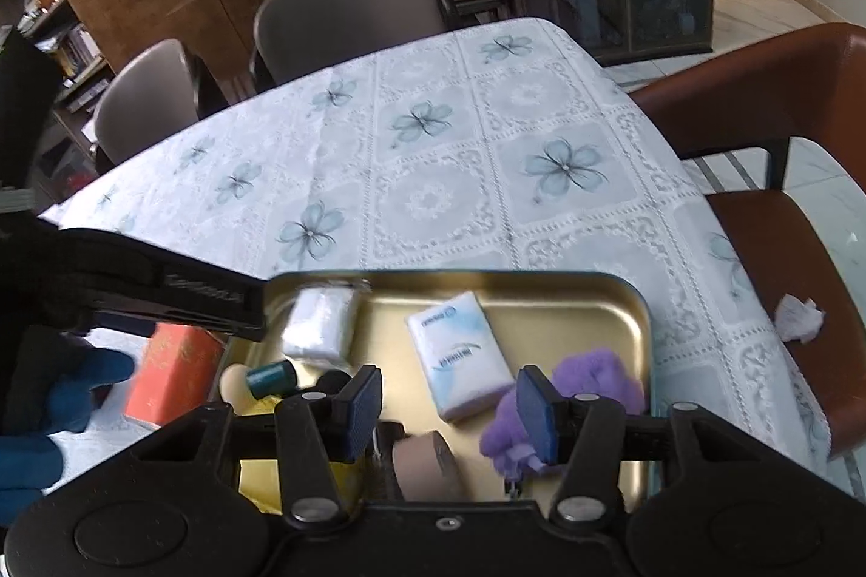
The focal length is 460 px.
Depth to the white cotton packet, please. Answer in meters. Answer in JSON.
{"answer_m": 0.318}
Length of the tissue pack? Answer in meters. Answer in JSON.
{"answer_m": 0.076}
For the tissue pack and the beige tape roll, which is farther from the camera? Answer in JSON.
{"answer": "tissue pack"}
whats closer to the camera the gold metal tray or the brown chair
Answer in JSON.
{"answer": "gold metal tray"}
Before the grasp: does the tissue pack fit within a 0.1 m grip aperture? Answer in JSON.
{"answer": true}
